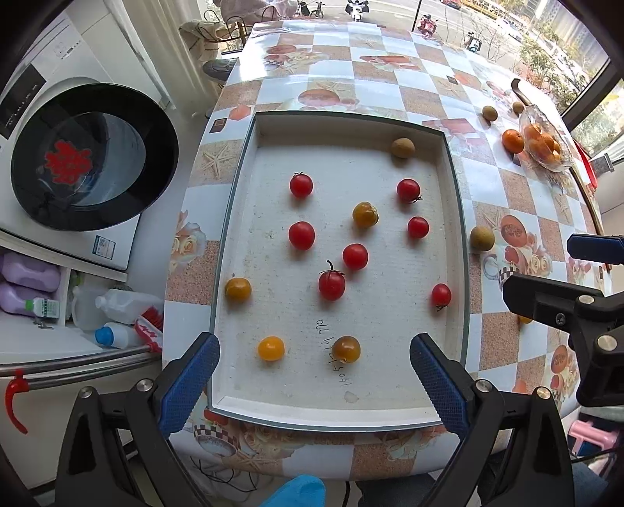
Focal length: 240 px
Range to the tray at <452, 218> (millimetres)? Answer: 203 mm
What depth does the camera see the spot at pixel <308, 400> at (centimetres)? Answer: 18.7 cm
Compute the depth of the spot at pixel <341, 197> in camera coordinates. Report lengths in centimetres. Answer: 22.3 cm
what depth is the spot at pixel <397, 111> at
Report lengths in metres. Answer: 0.252 m
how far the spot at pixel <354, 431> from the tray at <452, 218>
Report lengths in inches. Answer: 8.2 in
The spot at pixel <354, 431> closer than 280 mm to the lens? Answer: yep
